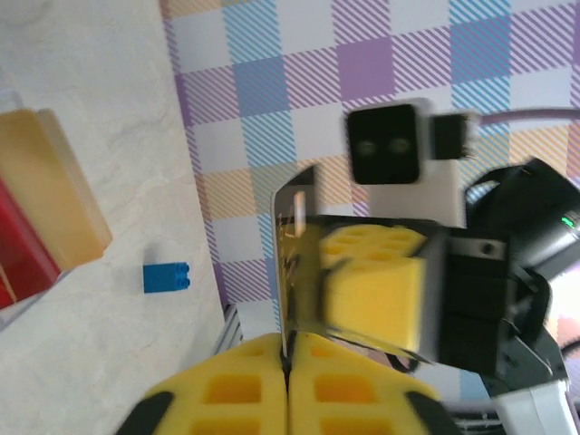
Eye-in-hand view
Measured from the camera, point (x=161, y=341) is 42.0 cm away.
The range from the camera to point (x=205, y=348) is 54.6 cm.
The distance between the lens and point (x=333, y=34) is 56.8 cm.
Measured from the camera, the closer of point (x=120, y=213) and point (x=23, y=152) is point (x=23, y=152).
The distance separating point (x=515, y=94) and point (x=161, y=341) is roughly 62.8 cm.
